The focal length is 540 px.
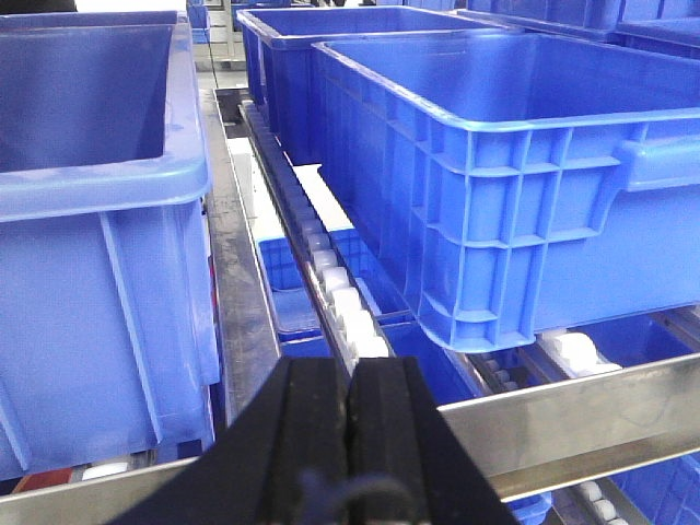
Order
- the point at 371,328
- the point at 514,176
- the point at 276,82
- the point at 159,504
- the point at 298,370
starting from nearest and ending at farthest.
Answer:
1. the point at 159,504
2. the point at 298,370
3. the point at 514,176
4. the point at 371,328
5. the point at 276,82

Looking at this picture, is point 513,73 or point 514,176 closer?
point 514,176

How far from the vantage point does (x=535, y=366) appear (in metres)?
0.398

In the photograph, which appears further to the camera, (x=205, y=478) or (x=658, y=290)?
(x=658, y=290)

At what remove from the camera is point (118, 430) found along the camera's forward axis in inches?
11.40

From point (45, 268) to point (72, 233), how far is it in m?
0.022

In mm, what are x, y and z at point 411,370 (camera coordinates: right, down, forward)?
(15, 26, 104)

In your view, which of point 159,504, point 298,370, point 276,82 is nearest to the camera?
point 159,504

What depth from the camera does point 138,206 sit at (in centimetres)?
22.7

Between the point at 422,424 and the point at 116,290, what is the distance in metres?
0.198

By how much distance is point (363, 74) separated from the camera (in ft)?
1.531

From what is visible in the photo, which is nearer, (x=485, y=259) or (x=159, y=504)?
(x=159, y=504)

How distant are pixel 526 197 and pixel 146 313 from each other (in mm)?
228

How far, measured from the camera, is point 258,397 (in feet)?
0.310

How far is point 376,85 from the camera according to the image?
0.454 metres

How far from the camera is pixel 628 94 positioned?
59.0cm

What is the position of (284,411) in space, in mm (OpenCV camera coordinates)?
(-8, 30, 92)

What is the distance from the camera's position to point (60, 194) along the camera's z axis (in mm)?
218

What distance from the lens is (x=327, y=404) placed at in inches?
3.73

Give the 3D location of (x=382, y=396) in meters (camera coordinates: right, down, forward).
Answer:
(0.008, 0.028, 0.095)

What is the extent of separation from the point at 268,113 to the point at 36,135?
1.031 feet

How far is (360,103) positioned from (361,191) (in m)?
0.088

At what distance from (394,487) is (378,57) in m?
0.647
